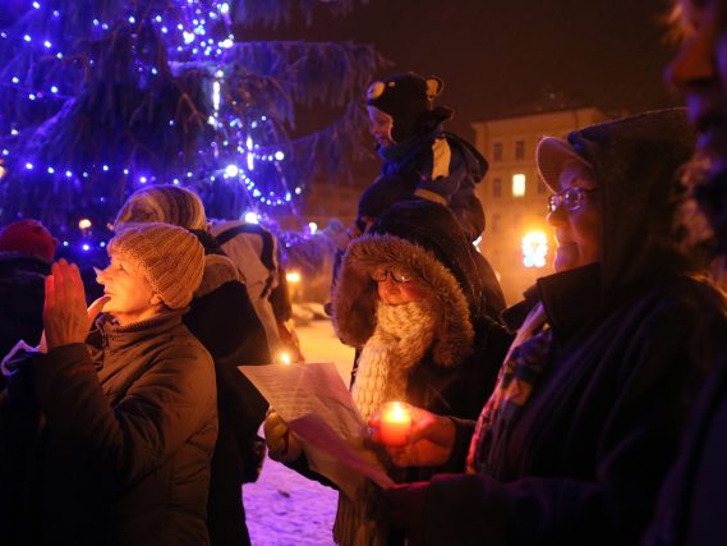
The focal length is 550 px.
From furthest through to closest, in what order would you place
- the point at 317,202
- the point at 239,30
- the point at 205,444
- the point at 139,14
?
the point at 317,202 → the point at 239,30 → the point at 139,14 → the point at 205,444

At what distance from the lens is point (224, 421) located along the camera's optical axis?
9.27 feet

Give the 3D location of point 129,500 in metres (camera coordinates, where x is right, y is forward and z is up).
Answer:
(-0.93, 2.19, -0.90)

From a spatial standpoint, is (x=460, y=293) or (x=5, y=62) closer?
(x=460, y=293)

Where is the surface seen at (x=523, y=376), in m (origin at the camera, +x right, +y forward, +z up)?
(0.50, 1.73, -0.32)

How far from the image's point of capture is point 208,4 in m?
8.28

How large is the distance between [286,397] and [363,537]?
2.38 ft

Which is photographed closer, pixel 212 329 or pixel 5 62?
pixel 212 329

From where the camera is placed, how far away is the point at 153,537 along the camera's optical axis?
7.31 feet

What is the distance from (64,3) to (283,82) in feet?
10.8

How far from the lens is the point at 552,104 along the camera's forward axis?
44624mm

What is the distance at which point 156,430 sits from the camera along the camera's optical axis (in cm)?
214

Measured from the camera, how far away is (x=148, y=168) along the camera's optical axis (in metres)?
7.36

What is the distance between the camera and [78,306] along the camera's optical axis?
2.21 meters

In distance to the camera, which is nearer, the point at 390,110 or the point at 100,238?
the point at 390,110

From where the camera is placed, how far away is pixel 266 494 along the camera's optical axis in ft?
18.3

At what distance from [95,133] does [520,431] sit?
23.0ft

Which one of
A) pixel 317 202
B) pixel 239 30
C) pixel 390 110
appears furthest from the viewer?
pixel 317 202

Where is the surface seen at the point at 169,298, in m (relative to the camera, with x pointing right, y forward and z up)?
(-0.89, 2.53, -0.12)

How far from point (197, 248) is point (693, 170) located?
6.95ft

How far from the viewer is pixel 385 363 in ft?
8.59

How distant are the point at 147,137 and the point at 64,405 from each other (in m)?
5.94

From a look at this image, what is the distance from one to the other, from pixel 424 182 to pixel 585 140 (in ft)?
8.24
